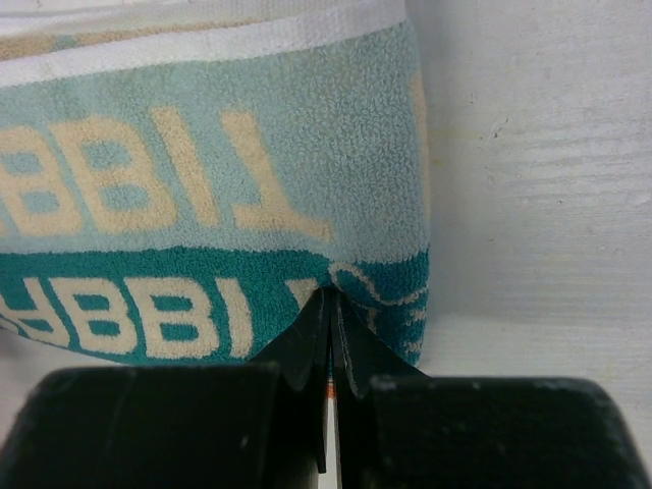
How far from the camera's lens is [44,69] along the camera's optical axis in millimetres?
120

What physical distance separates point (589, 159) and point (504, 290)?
0.157ft

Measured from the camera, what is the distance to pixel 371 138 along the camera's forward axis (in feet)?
0.351

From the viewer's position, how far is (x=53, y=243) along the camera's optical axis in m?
0.157

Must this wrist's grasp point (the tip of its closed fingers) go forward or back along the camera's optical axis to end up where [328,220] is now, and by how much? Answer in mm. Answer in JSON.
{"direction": "back", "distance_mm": 28}

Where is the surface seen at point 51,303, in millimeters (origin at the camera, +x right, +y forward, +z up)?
(-124, 174, -23)

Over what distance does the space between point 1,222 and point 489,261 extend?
0.607ft

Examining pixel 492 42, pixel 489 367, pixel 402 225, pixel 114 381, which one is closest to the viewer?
pixel 114 381

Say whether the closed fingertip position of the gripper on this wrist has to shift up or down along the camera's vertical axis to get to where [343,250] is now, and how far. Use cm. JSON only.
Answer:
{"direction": "up", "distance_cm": 1.8}

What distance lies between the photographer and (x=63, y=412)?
0.032 meters

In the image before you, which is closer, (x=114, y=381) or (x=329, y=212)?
(x=114, y=381)

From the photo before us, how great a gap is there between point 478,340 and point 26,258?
7.22 inches

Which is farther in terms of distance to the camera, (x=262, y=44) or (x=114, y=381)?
(x=262, y=44)

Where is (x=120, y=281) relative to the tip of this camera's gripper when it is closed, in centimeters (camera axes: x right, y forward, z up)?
(-8.3, 0.9, 0.6)

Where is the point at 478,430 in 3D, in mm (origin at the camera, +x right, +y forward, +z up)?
(11, 31, -14)

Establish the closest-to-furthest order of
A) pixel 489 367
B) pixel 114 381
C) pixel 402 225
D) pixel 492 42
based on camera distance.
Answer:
pixel 114 381 → pixel 492 42 → pixel 402 225 → pixel 489 367

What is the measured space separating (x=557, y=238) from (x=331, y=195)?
0.069 metres

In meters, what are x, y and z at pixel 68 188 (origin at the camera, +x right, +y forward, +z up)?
(-0.094, 0.141, 0.022)

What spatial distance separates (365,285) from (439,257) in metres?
0.027

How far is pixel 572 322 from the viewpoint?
5.23 inches

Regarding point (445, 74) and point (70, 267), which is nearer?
point (445, 74)

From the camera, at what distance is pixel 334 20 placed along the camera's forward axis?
0.096 metres

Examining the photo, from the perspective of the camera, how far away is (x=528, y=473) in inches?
1.14

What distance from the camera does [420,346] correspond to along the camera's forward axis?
5.67 inches

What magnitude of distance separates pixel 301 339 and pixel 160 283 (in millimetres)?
84

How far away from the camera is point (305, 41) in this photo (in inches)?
3.89

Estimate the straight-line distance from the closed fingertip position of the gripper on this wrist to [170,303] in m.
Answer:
0.063
